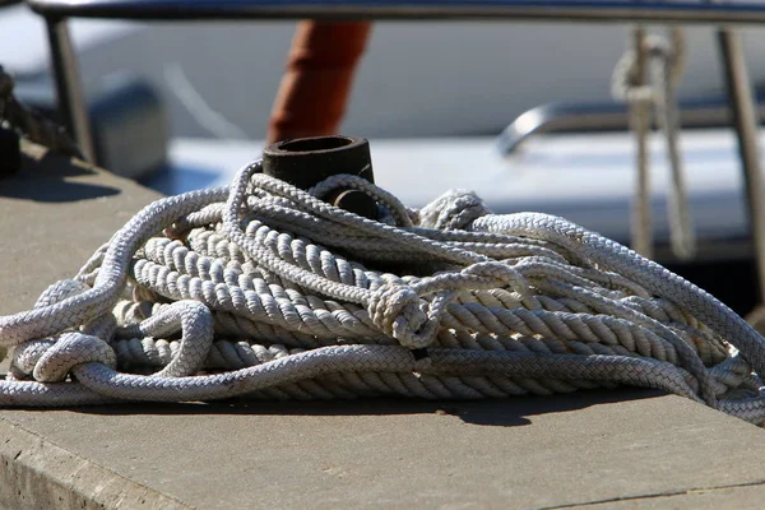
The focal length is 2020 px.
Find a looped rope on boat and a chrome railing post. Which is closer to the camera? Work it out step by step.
Looped rope on boat: pixel (666, 115), depth ≈ 335.6 cm
Chrome railing post: pixel (69, 87), depth ≈ 270.9 cm
Compare the depths: 270.9 < 335.6
Closer to the camera: chrome railing post
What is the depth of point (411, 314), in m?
1.744
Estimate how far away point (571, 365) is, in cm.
177.1
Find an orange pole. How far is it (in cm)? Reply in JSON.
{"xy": [318, 79], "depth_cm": 314.0}
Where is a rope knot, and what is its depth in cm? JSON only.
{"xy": [72, 356], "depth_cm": 179.7}
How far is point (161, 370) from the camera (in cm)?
182.3
